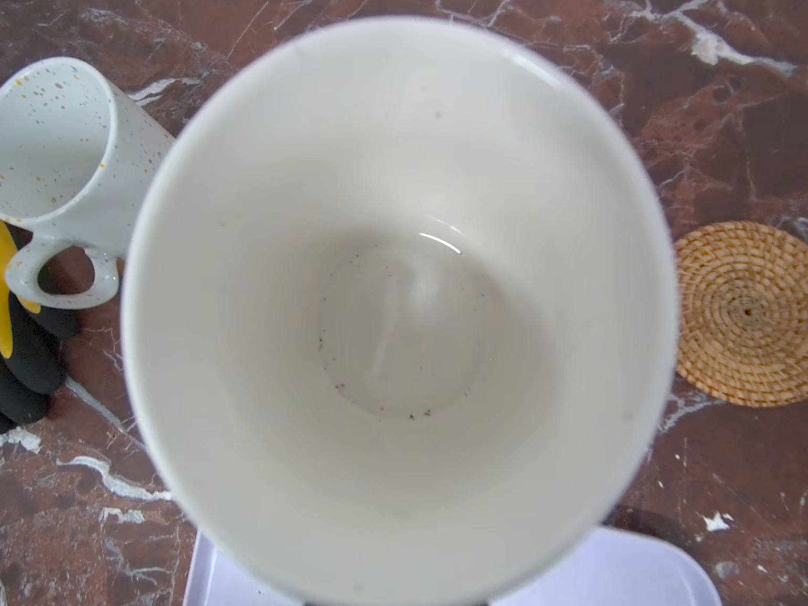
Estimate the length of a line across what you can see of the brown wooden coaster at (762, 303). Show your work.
Real span ≈ 10.5 cm
Edges: (760, 223), (763, 406)
Apparent span = √((763 - 760)² + (406 - 223)²) = 183 px
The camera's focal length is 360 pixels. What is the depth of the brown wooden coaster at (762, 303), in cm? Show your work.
Depth = focal length · real span / apparent span = 360 · 10.5 / 183 = 20.7 cm
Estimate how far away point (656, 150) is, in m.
0.244
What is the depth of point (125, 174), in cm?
19.1
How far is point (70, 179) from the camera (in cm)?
24.0
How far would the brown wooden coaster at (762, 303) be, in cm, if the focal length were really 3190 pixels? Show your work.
Depth = focal length · real span / apparent span = 3190 · 10.5 / 183 = 183.0 cm
